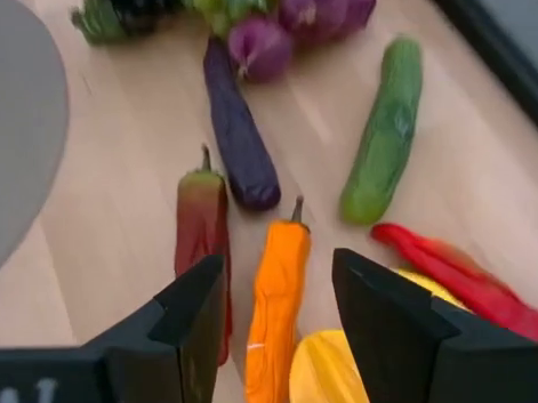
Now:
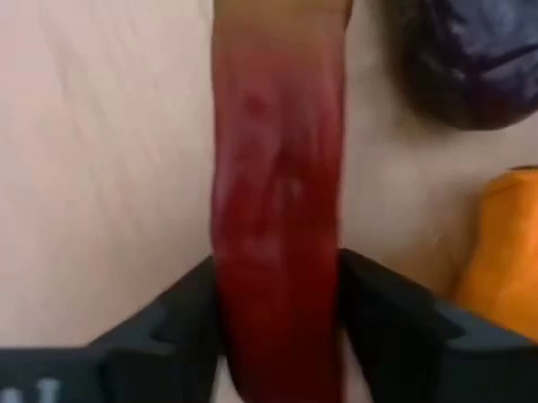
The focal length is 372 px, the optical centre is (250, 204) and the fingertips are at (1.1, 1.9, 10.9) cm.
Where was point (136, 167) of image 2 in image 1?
[139, 247]
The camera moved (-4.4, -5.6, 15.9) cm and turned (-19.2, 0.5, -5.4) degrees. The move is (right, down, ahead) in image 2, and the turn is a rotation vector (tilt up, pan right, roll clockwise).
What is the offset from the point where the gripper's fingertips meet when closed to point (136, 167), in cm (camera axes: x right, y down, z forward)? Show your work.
In image 1: (139, 247)
Lens distortion: small
Without the rotation = (139, 247) rotated by (19.2, -0.5, 5.4) degrees = (135, 110)
Parallax in y = 110 - 167 = -57 px
Pixels from centre = 110 - 204 = -94 px
Depth = (focal length * move down - pixels from centre * move ahead) / parallax = (372 * (-5.6) - (-94) * 15.9) / (-57) = (-2083.2 - (-1494.6)) / (-57) = -588.6 / (-57) = 10.3 cm
Right of the camera = (x - centre x) * depth / focal length = (136 - 250) * 10.3 / 372 = -3.2 cm
Down from the camera = (y - centre y) * depth / focal length = (167 - 204) * 10.3 / 372 = -1.0 cm
Offset = (right, down, depth) - fingertips = (-3.2, -1.0, 10.3) - (1.1, 1.9, 10.9) = (-4.3, -2.9, -0.6) cm
Would the fingertips close on that exact spot? no
